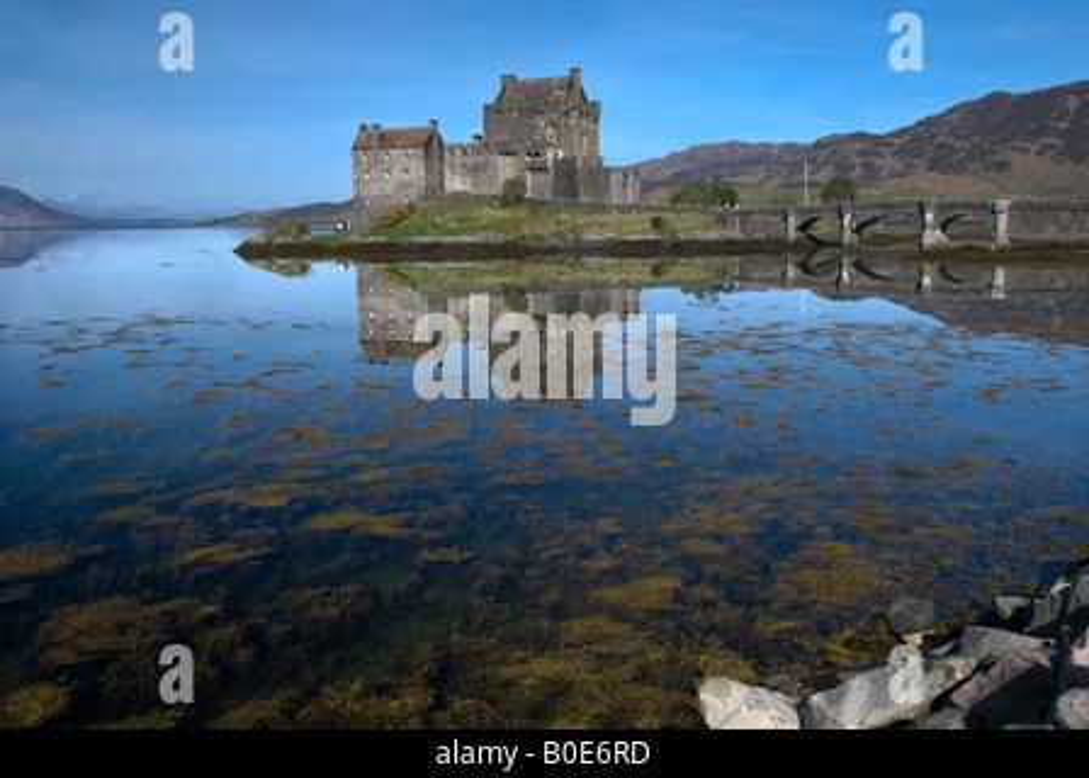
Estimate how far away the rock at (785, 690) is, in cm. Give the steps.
Edge pixels: (768, 675), (805, 698)
True size ≈ 36.2 cm
Apparent size = √((805 − 768)² + (698 − 675)²) = 44 px
Focal length ≈ 770 px
Depth = focal length × true size / apparent size = 770 × 36.2 / 44 = 633.5 cm
